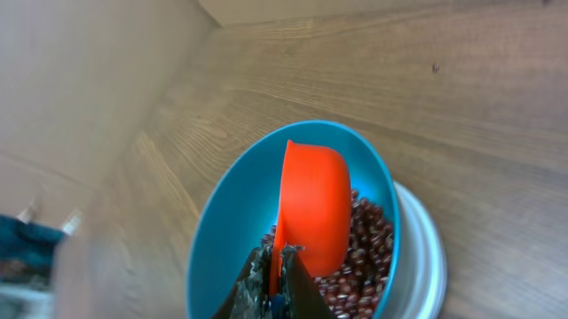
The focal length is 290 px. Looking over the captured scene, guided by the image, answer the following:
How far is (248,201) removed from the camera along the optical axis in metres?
0.26

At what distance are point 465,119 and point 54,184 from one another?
0.99 metres

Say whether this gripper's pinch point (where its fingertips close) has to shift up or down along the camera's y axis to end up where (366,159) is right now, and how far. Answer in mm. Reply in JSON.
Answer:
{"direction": "up", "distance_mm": 34}

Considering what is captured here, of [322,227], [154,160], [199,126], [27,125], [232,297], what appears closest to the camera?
[232,297]

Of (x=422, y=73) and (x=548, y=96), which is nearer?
(x=548, y=96)

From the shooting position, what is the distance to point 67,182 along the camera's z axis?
82.7cm

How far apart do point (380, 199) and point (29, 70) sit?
0.87 metres

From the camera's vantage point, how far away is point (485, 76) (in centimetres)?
25.3

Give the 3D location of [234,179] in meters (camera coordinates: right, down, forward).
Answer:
(-0.040, 0.019, 0.249)

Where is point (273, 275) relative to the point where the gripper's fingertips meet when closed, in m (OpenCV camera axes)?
(-0.002, -0.003, -0.017)

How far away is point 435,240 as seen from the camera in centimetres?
19.7

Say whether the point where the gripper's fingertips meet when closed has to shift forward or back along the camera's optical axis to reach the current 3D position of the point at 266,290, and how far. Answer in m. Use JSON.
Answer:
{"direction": "back", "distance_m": 0.026}

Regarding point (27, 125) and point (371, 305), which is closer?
point (371, 305)

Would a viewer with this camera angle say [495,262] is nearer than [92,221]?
Yes

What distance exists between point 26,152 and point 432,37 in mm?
953

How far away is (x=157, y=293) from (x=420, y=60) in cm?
45.5

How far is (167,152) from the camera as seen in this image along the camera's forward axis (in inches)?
25.09

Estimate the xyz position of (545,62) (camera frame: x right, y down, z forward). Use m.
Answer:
(0.210, -0.076, 0.228)

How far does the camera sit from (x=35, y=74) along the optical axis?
0.70 m

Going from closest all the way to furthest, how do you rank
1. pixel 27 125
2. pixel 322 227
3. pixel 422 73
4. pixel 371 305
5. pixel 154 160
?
pixel 322 227 → pixel 371 305 → pixel 422 73 → pixel 154 160 → pixel 27 125

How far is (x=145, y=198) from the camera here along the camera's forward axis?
595 mm

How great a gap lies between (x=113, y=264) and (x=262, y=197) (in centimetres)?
44.7

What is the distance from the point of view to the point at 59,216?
0.85 metres

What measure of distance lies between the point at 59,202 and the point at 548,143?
106.1cm

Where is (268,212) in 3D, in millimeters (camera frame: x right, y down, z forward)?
(-12, 51, 269)

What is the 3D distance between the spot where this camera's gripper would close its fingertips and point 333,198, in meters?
0.03

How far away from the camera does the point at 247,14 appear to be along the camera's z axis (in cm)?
66.2
